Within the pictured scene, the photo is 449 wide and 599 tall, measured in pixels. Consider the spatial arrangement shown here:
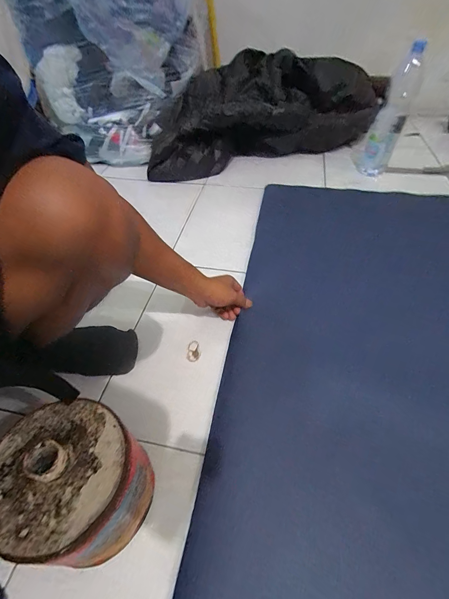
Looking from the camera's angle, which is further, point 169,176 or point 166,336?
point 169,176

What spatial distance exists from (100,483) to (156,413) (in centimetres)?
18.7

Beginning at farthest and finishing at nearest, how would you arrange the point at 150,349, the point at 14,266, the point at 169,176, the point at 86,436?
the point at 169,176 > the point at 150,349 > the point at 86,436 > the point at 14,266

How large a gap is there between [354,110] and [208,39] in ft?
2.102

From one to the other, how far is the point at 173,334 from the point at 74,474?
0.311 meters

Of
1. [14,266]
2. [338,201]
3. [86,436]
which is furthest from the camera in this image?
[338,201]

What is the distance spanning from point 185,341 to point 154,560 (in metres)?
0.322

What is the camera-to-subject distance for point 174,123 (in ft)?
3.286

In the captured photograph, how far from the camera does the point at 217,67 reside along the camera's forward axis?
111.2 cm

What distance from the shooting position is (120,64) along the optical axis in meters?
0.807

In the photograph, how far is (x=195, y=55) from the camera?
3.348 feet

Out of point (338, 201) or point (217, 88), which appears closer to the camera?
point (338, 201)

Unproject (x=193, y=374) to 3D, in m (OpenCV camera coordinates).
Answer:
(-0.058, 0.138, 0.513)

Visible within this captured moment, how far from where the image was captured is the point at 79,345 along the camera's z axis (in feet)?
1.756

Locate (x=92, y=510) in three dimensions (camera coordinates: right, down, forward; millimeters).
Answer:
(-127, 203, 267)

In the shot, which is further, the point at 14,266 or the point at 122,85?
the point at 122,85

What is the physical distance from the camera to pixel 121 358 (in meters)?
0.536

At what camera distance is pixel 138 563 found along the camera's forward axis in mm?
350

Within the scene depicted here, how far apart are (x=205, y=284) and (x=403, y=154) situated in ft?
3.371

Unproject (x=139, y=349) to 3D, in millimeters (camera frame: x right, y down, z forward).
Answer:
(-169, 98, 549)

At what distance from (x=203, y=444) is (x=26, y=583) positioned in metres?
0.263

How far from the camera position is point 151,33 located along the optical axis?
33.41 inches

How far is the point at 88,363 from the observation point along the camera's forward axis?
20.56 inches
